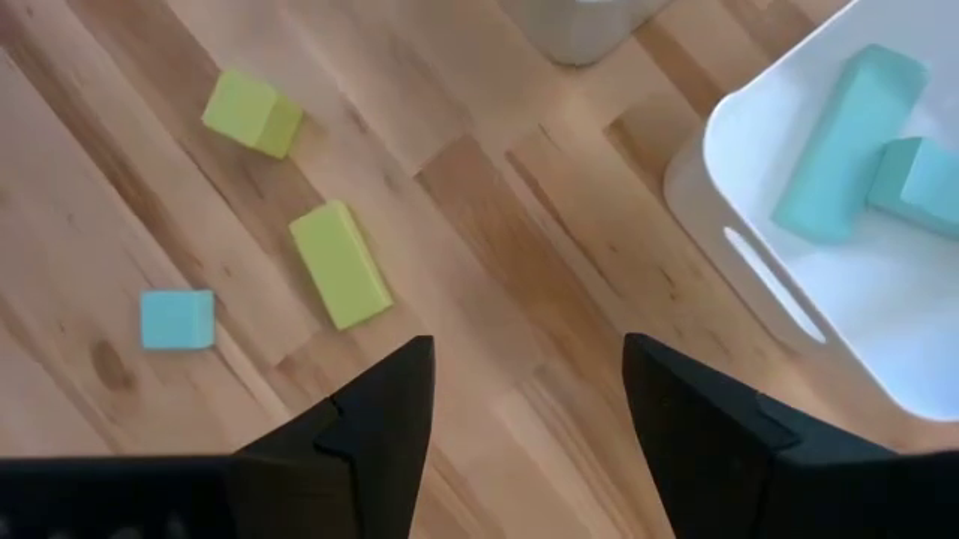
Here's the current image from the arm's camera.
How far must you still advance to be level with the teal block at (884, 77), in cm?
15.0 cm.
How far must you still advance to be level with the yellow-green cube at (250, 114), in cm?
14.8 cm.
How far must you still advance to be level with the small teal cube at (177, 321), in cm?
13.0 cm.
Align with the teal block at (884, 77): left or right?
Right.
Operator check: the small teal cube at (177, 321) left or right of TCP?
Left.
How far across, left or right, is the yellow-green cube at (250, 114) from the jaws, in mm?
125 mm to the left.
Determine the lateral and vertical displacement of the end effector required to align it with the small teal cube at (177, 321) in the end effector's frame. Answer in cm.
17.3 cm to the left and 5.7 cm down.
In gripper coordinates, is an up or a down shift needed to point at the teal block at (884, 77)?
Up.
